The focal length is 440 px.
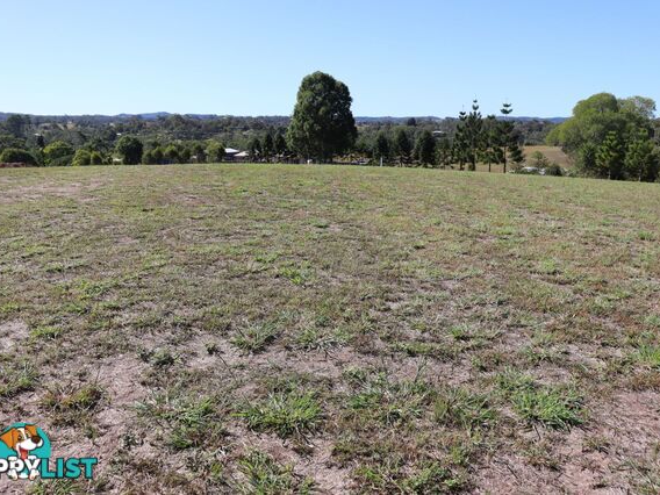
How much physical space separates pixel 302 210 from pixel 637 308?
4760 millimetres

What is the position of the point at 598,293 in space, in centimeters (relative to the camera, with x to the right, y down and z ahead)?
(223, 38, 371)

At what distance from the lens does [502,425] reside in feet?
6.66

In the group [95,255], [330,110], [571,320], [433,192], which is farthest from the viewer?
[330,110]

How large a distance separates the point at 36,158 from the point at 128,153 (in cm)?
885

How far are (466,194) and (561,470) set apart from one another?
8.51m

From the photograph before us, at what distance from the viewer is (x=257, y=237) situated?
527 cm

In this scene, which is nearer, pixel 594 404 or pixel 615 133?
pixel 594 404

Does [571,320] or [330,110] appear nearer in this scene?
[571,320]

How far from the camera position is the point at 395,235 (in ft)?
18.5

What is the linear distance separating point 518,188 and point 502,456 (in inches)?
417

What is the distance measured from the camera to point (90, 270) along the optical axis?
3.92m

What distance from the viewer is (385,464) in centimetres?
179

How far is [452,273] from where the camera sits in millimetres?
4163

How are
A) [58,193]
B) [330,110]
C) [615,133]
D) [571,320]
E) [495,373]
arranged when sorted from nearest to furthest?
[495,373]
[571,320]
[58,193]
[330,110]
[615,133]

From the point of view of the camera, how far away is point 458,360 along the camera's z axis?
2.60m

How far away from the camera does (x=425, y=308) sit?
10.9 feet

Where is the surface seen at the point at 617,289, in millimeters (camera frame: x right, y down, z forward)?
(2437, 359, 3795)

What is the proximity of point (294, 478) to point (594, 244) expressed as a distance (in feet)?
16.7

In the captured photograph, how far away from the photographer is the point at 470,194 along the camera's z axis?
982cm

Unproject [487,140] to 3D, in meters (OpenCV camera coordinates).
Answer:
(12.79, -8.75, 36.24)

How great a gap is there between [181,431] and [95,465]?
0.34m

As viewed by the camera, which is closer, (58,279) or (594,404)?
(594,404)
